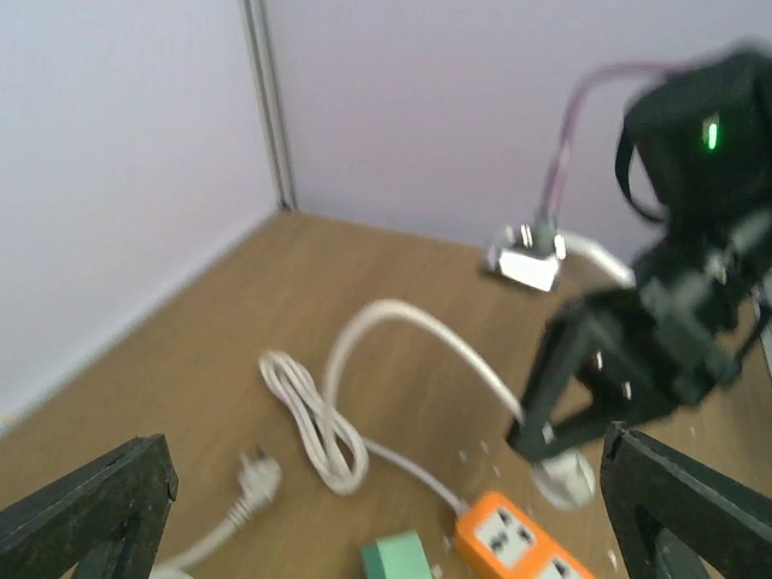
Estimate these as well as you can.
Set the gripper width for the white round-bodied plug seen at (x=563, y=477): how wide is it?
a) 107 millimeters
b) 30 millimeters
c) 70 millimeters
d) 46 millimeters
b
